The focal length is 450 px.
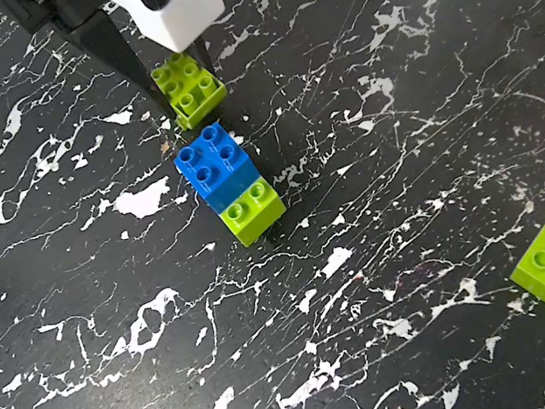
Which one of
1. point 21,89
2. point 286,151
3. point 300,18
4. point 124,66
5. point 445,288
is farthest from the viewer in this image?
point 21,89

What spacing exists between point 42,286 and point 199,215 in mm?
117

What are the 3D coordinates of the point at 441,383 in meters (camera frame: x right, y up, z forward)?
(0.087, -0.086, 0.218)

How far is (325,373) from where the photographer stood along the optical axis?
0.238 m

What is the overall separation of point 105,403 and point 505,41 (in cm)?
32.6

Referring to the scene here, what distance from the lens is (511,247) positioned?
236mm

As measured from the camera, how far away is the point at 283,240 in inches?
10.95

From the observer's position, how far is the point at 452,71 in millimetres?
293

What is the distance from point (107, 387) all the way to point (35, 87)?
0.814 ft

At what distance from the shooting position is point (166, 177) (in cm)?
32.4

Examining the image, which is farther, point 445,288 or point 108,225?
point 108,225

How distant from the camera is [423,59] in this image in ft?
0.996

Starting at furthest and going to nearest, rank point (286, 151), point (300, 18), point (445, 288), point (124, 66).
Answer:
1. point (300, 18)
2. point (286, 151)
3. point (124, 66)
4. point (445, 288)

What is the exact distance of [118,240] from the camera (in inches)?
12.37

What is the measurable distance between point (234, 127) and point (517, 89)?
186 millimetres

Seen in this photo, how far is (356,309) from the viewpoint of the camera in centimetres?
24.7

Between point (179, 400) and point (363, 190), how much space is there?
6.21 inches

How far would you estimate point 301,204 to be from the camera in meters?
0.285

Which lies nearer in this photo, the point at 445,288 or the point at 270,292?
the point at 445,288

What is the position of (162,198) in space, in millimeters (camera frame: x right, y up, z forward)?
(-73, 2, 318)

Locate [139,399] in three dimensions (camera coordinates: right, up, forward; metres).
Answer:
(-0.077, -0.106, 0.263)

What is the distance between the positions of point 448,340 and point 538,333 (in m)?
0.045

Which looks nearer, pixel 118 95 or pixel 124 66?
pixel 124 66
